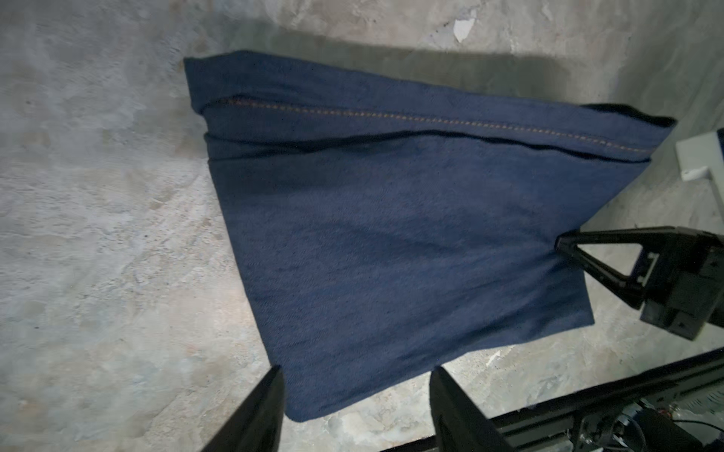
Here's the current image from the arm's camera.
Operator: Relative to the TCP, is the trousers seen at (391, 254) off to the right?
Robot: Yes.
Operator: With 20 centimetres more along my pointing direction, would I still be short of the trousers seen at (391, 254)?
Robot: No.
